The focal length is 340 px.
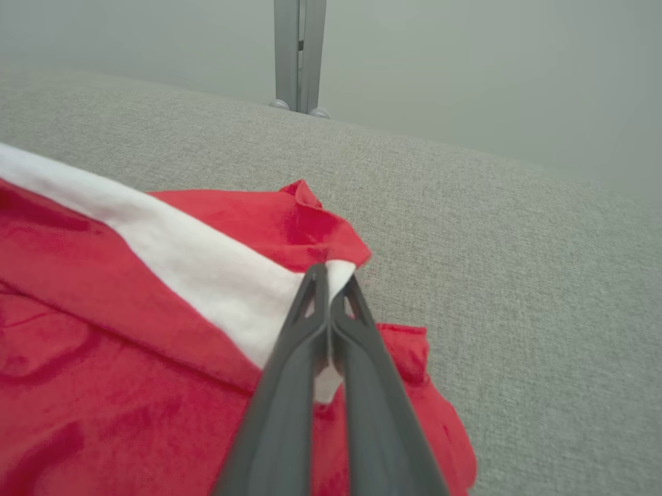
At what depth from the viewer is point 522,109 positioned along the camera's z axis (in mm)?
533

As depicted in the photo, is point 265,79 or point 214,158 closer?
point 214,158

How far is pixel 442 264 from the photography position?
19.0 centimetres

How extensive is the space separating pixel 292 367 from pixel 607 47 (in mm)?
617

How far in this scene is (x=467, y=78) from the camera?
51.9 centimetres

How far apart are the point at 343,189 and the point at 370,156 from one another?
0.056 m

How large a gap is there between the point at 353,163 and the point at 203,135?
11.5cm

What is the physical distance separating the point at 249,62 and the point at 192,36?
4.08 inches

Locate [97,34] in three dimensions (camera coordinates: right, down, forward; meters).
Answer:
(-0.419, -0.385, 0.579)

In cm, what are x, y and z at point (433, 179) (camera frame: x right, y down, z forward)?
(7.5, -5.0, 25.3)

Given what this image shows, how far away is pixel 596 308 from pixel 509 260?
4.9cm

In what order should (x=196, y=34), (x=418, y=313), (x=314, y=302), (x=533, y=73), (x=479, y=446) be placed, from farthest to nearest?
(x=196, y=34), (x=533, y=73), (x=418, y=313), (x=479, y=446), (x=314, y=302)

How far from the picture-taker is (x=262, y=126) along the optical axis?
0.278m

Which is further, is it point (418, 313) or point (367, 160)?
point (367, 160)

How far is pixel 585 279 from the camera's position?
199 millimetres

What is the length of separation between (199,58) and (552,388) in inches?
26.07

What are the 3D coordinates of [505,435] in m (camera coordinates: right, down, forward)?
(0.068, 0.073, 0.134)

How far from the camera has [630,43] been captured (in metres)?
0.446

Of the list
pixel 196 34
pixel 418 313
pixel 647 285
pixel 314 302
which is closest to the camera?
pixel 314 302

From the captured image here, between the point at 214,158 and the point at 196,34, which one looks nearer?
the point at 214,158

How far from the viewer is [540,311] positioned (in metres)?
0.177

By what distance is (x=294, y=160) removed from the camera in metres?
0.244

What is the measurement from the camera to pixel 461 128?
1.879 ft
